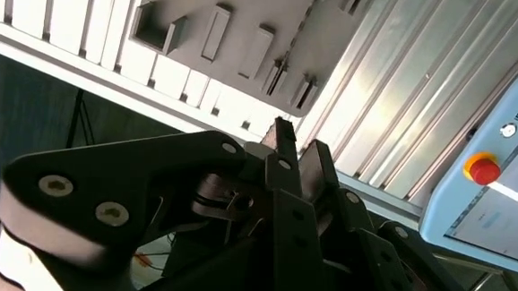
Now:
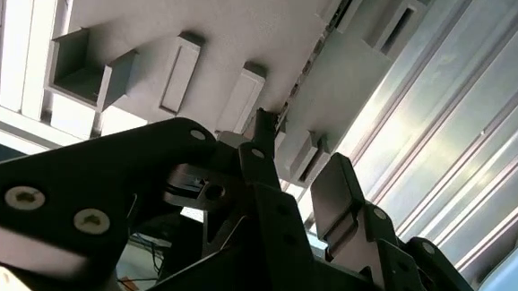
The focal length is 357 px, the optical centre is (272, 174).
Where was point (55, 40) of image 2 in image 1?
[139, 7]
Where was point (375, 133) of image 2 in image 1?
[350, 76]
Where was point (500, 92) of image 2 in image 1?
[435, 44]
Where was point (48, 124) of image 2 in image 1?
[119, 73]
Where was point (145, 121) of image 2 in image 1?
[188, 69]
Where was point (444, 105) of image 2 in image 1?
[397, 54]
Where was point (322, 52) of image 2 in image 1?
[310, 14]
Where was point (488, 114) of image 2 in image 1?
[428, 60]
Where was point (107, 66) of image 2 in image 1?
[171, 25]
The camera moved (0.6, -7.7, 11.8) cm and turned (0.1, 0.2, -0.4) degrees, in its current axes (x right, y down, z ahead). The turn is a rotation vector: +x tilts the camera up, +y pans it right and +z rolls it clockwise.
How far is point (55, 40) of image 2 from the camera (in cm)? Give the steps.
Match in image 1: (139, 7)
Lens distortion: small
Without the rotation = (139, 7) rotated by (-0.1, -0.2, 0.4) degrees = (139, 7)
Disparity in x = 139 - 55 = 84 px
Pixels from centre = 139 - 272 = -133 px
Depth = (focal length * move right - pixels from centre * move ahead) / disparity = (357 * 0.6 - (-133) * 11.8) / 84 = (214.2 - (-1569.4)) / 84 = 1783.6 / 84 = 21.2 cm
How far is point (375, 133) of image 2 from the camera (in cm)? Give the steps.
Match in image 1: (350, 76)
Lens distortion: small
Without the rotation = (350, 76) rotated by (-0.1, -0.2, 0.4) degrees = (349, 77)
Disparity in y = 77 - 133 = -56 px
Pixels from centre = 77 - 174 = -97 px
Depth = (focal length * move down - pixels from centre * move ahead) / disparity = (357 * (-7.7) - (-97) * 11.8) / (-56) = (-2748.9 - (-1144.6)) / (-56) = -1604.3 / (-56) = 28.6 cm
